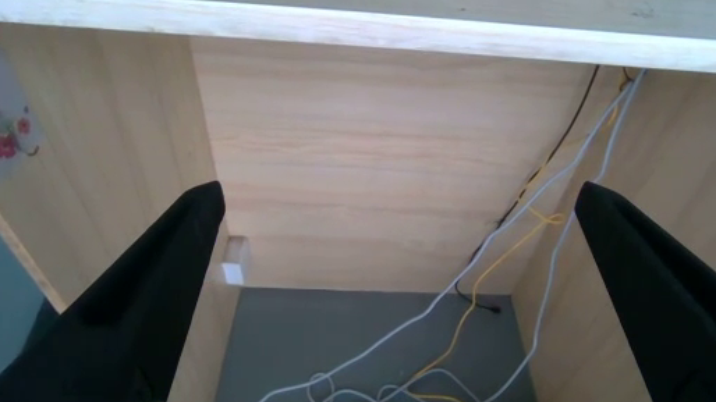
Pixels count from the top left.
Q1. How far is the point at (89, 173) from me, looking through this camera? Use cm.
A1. 50.5

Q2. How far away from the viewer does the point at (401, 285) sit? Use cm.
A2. 127.6

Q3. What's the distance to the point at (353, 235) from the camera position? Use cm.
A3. 112.1

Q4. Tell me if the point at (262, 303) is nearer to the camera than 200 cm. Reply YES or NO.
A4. YES

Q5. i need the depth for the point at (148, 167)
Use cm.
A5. 64.5

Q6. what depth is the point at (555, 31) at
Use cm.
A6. 24.3

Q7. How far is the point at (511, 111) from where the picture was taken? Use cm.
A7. 87.7

